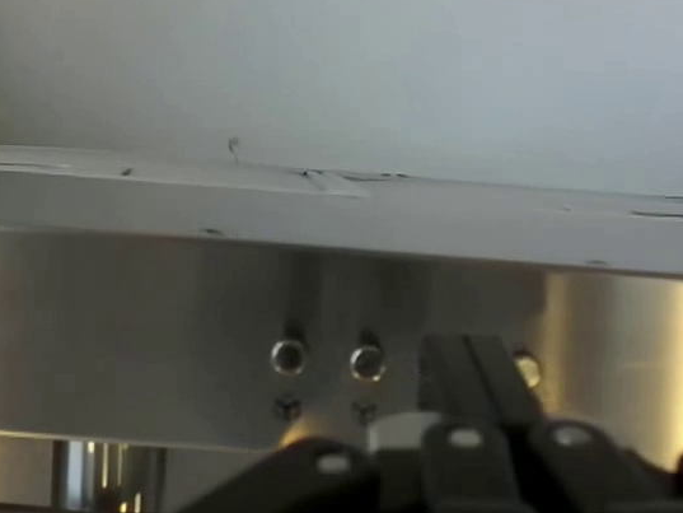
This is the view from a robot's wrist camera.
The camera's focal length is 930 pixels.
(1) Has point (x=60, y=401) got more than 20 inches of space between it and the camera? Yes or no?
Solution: No.
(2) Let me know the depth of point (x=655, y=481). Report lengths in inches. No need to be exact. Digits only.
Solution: 5
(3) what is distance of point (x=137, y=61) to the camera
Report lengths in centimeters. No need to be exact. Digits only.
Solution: 65
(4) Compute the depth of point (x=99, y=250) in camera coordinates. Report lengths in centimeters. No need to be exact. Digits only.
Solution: 20
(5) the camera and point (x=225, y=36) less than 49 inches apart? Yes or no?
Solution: Yes.
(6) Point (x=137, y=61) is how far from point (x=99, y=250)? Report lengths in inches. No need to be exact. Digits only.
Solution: 19
